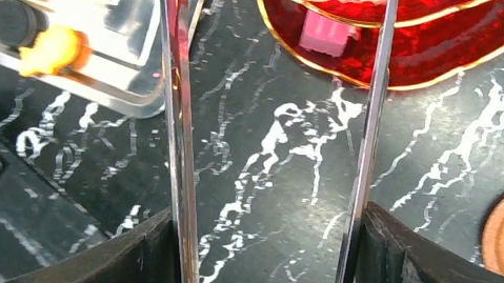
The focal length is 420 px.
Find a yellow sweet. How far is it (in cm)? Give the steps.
Pixel: (58, 46)
Opposite edges: (19, 71), (79, 34)
Size in pixels = sqrt((79 - 19)^2 + (71 - 34)^2) = 70 px
Physical size: about 6.6 cm
Depth = focal length * physical size / size in pixels = 420 * 6.6 / 70 = 39.6 cm
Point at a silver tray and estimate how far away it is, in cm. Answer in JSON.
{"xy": [121, 78], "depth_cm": 39.2}
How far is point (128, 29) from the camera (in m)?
0.386
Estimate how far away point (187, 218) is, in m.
0.136
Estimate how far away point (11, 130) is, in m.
0.422
